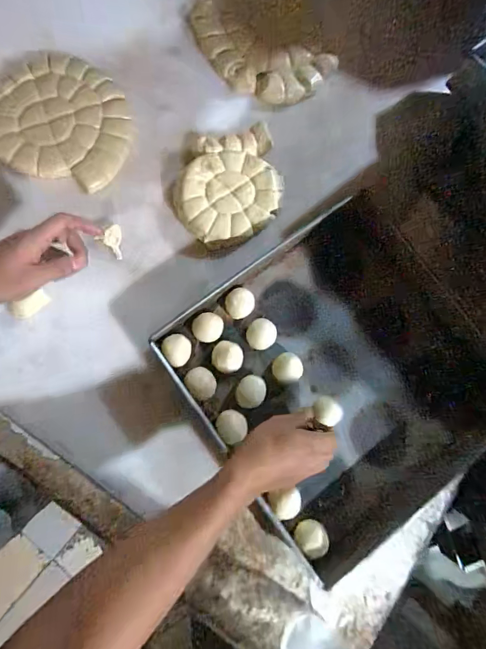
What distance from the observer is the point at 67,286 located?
0.548 meters

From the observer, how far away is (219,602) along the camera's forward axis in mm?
537

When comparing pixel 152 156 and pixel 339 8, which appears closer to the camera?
pixel 152 156

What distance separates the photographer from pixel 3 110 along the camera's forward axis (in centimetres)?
55.2

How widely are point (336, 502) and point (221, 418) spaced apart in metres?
0.209

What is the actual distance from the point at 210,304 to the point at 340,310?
0.207 meters

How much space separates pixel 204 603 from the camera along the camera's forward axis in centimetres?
53.4

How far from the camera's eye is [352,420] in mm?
598

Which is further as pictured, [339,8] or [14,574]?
[14,574]

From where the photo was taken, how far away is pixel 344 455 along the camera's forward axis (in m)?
0.592

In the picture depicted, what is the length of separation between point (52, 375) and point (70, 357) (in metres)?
0.036

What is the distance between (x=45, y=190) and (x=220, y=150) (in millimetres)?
294

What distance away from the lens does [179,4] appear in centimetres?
65.5

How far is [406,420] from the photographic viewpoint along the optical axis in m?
0.582

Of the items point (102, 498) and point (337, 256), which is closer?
point (102, 498)

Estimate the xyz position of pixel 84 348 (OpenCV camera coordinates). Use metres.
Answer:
(-0.245, 0.035, 0.562)

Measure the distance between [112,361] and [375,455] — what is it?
42.3 cm

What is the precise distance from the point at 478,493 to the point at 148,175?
75.9 centimetres

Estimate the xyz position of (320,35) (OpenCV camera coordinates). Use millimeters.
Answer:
(165, -620, 758)

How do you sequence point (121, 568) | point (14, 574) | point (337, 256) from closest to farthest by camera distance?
point (121, 568) → point (337, 256) → point (14, 574)

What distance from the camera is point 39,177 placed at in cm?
56.6

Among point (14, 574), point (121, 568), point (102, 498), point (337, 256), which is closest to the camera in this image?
point (121, 568)

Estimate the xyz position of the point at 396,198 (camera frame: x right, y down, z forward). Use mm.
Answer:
(230, -193, 557)
